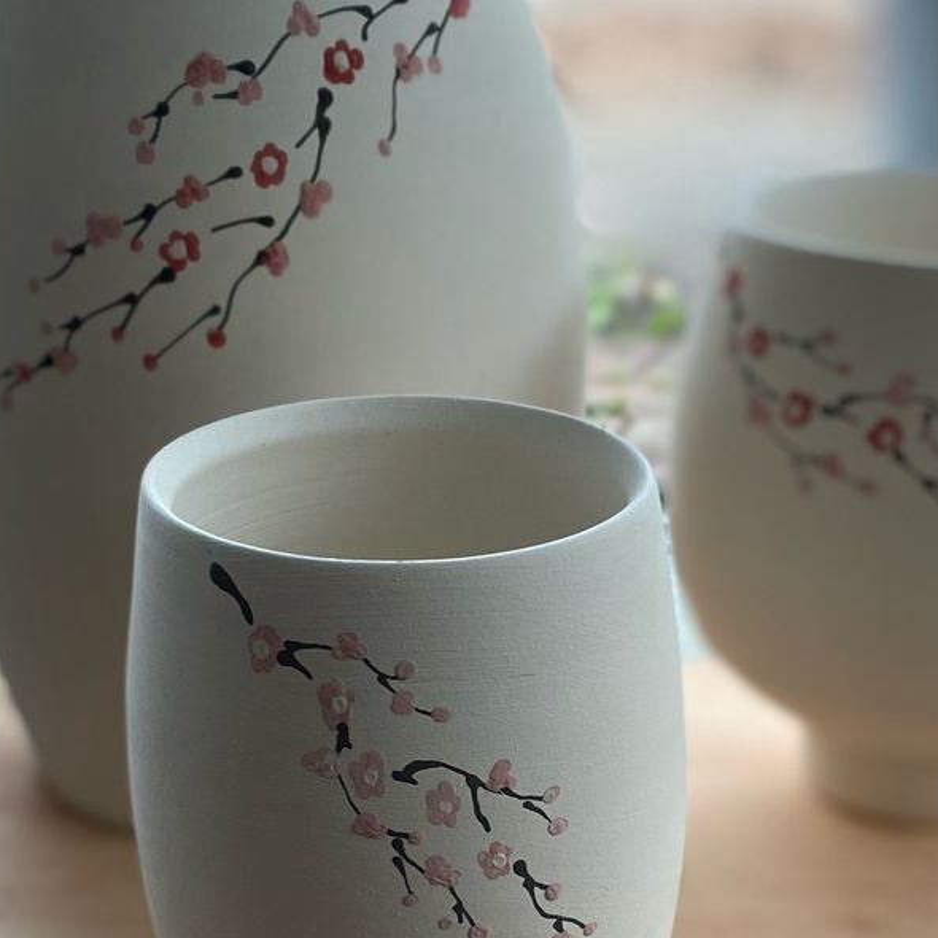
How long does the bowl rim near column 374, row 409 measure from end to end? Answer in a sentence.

The actual length of the bowl rim near column 374, row 409 is close to 7.7 cm.

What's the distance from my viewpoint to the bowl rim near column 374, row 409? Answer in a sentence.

The estimated depth of the bowl rim near column 374, row 409 from the camera is 43.8 cm.

